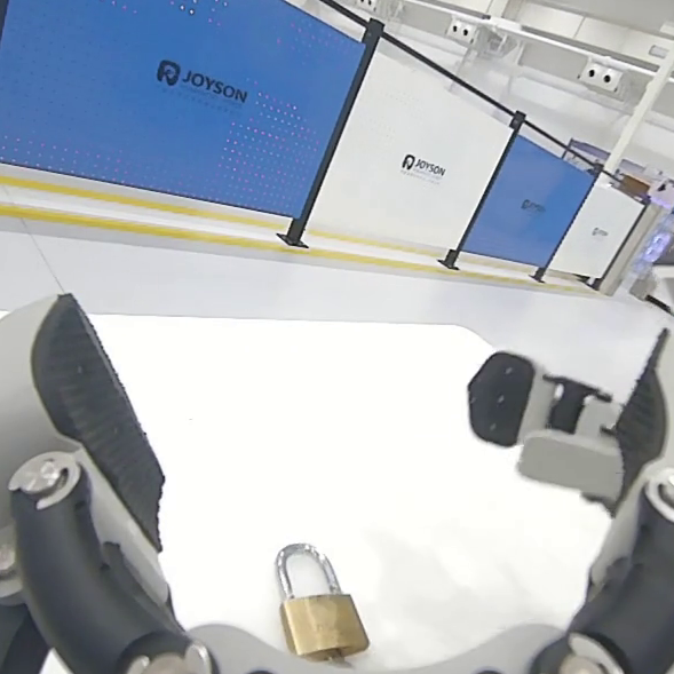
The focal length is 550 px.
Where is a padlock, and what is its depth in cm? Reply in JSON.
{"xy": [320, 610], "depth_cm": 30.5}
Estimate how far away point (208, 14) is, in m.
2.053
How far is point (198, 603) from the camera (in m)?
0.297
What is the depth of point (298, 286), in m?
2.381
